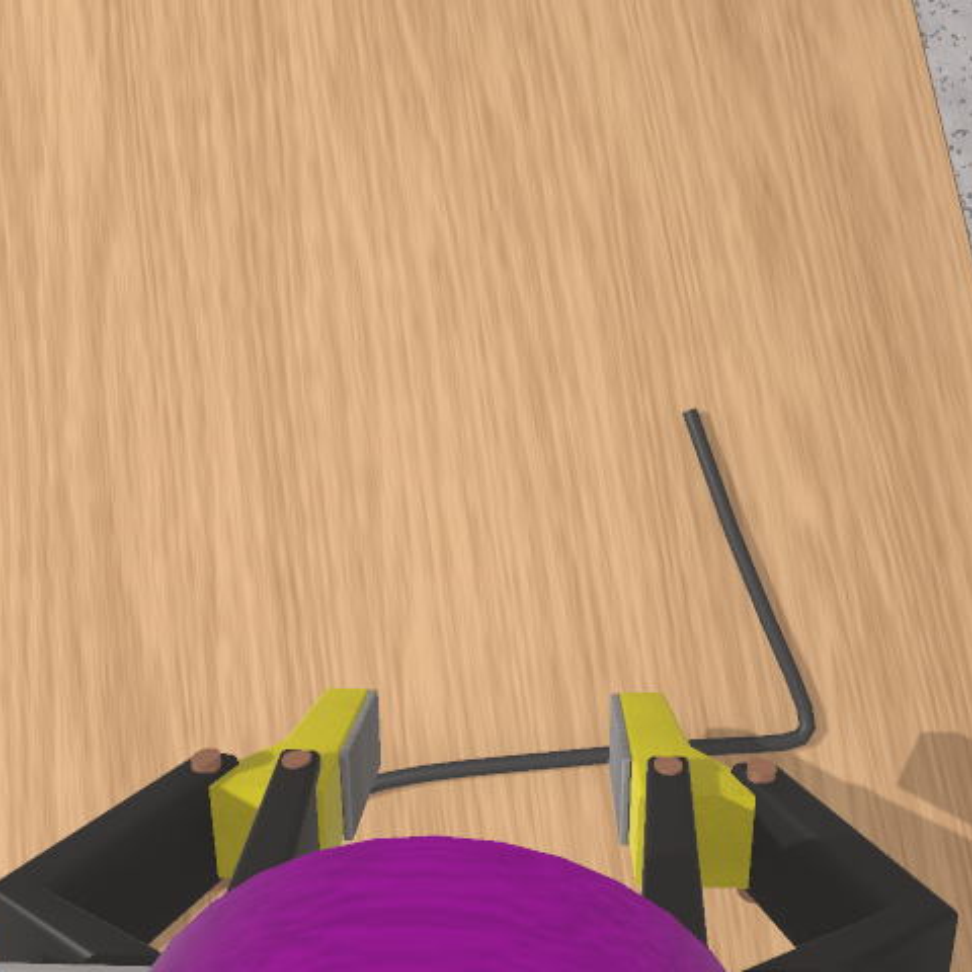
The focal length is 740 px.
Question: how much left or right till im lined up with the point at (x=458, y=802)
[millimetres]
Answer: 15 to the left

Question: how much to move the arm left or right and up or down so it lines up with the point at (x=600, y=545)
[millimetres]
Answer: 27 to the right, 14 up

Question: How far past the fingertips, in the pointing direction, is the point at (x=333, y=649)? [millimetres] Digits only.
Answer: 70

